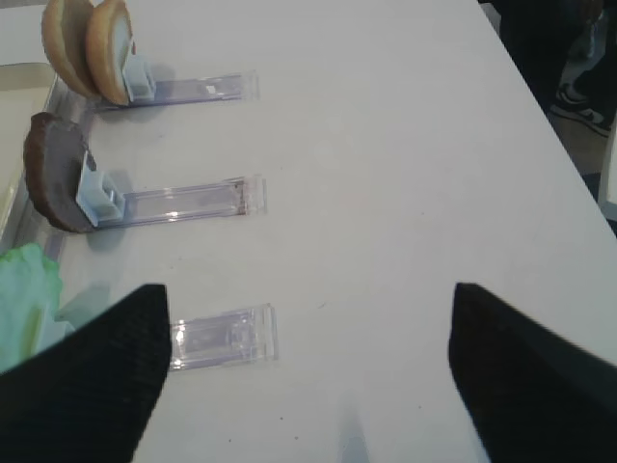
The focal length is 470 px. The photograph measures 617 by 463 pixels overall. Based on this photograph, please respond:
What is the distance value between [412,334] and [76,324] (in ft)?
0.78

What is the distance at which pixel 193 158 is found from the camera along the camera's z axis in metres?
0.43

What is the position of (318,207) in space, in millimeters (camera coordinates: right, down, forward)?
(6, -8, 396)

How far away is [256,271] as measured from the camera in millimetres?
361

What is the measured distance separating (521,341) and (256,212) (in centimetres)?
31.9

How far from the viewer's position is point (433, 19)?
0.56m

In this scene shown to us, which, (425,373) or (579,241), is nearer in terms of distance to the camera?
(425,373)

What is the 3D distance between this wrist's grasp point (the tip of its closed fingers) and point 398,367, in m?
0.21

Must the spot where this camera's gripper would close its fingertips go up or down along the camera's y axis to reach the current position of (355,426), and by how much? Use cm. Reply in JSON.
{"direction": "down", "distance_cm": 10.4}

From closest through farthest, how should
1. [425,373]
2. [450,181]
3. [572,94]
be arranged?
[425,373] → [450,181] → [572,94]

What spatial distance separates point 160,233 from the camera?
0.38 metres

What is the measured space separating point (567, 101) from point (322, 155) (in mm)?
1426

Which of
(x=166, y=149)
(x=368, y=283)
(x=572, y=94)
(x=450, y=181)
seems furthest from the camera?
(x=572, y=94)

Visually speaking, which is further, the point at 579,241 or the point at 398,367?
the point at 579,241

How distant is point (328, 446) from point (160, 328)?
0.693 feet

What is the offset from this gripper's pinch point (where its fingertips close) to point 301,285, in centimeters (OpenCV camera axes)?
(-0.7, 2.6, 23.0)

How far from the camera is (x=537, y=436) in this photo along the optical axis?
0.263ft

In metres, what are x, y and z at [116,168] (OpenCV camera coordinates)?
(-0.177, -0.044, 0.428)

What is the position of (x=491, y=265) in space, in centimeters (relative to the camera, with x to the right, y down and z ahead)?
(13.6, 3.7, 35.8)

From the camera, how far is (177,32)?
0.56 metres

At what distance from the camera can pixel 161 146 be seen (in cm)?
44.5

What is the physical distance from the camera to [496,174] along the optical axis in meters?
0.41

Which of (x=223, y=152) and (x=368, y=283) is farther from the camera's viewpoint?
(x=223, y=152)

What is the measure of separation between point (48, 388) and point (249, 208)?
0.33 metres

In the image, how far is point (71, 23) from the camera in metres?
0.41

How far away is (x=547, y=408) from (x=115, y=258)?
0.35 meters

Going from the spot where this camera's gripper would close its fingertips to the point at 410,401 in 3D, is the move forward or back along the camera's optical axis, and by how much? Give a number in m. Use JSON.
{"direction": "forward", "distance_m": 0.178}
